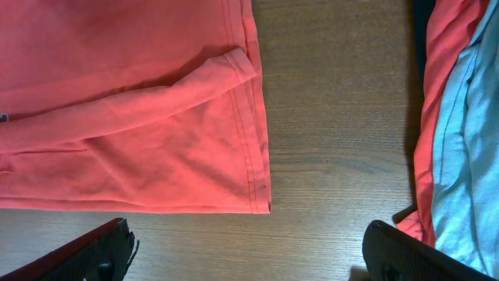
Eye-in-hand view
State the lateral offset of the light grey-blue garment at (465, 204) with respect to the gripper tips.
Right by 19.0 centimeters.
would 6 centimeters of forward travel leave the gripper short of the light grey-blue garment at (465, 204)
Yes.
